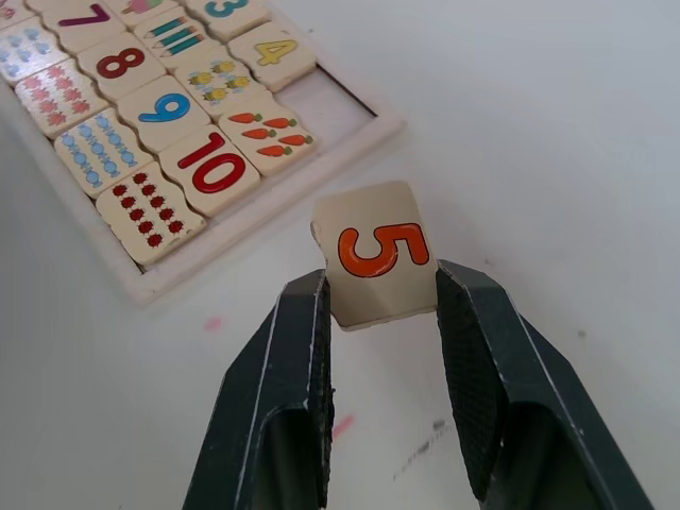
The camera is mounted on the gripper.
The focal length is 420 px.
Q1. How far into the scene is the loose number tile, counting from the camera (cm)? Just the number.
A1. 9.9

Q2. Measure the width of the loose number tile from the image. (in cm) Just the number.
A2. 2.5

